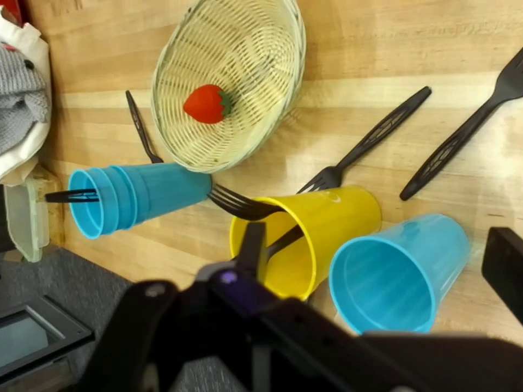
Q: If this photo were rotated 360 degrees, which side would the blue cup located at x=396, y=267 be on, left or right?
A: Right.
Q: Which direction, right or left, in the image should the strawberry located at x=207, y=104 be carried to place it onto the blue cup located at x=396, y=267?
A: Right.
